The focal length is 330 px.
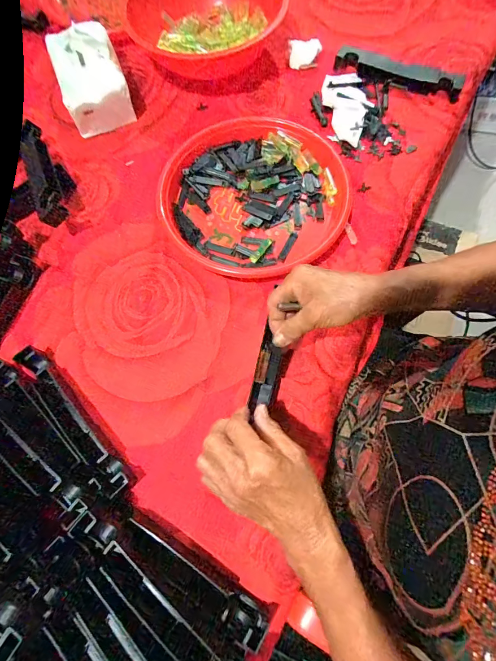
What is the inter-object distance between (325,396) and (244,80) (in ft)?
1.703

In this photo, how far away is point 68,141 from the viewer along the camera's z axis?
20.90 inches

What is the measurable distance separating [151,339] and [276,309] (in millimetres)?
164

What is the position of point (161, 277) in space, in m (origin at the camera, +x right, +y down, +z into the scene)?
(-0.114, -0.070, 0.441)

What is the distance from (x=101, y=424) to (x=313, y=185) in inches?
16.26

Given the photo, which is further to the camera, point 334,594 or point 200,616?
point 200,616

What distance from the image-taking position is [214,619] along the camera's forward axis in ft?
0.942

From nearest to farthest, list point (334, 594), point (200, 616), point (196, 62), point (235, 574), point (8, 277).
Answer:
point (334, 594)
point (200, 616)
point (235, 574)
point (8, 277)
point (196, 62)

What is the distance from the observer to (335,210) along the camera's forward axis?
45.9 centimetres

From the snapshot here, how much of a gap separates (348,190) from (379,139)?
0.363 ft

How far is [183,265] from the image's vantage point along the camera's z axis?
1.463ft

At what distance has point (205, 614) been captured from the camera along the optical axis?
11.28 inches

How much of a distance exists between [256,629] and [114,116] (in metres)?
0.667

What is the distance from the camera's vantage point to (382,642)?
0.246m

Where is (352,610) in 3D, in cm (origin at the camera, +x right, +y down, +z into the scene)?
(7.9, 21.2, 25.3)

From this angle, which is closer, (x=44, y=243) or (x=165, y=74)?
(x=44, y=243)

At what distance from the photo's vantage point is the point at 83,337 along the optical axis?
408 mm

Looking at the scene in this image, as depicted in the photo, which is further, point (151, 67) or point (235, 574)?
point (151, 67)

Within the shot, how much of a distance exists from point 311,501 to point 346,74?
0.621m

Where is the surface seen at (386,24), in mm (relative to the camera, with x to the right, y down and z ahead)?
(254, -559, 612)

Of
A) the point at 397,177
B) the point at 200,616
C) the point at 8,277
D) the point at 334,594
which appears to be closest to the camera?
the point at 334,594

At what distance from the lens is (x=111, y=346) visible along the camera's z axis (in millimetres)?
405

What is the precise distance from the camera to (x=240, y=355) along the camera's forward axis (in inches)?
16.01
